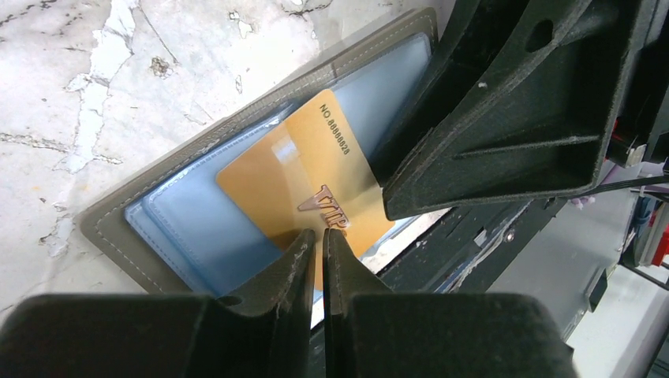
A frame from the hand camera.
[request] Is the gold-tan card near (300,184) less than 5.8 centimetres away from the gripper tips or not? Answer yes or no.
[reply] Yes.
